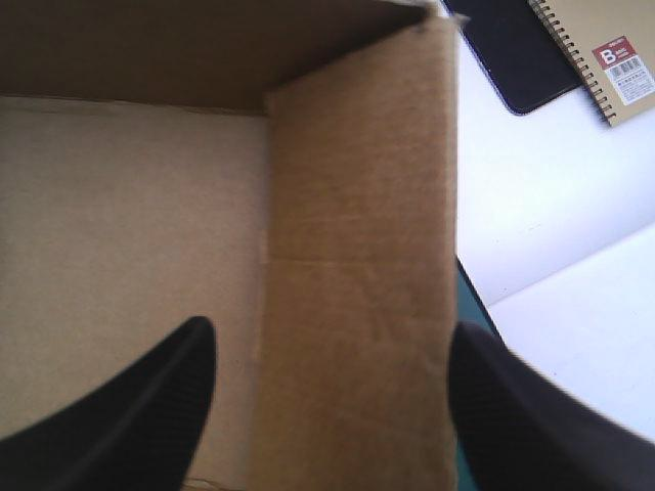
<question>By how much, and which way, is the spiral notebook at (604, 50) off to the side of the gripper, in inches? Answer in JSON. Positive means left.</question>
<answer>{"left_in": -8.0}</answer>
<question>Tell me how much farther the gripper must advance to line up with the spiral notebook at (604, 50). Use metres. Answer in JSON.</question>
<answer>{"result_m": 0.293}</answer>
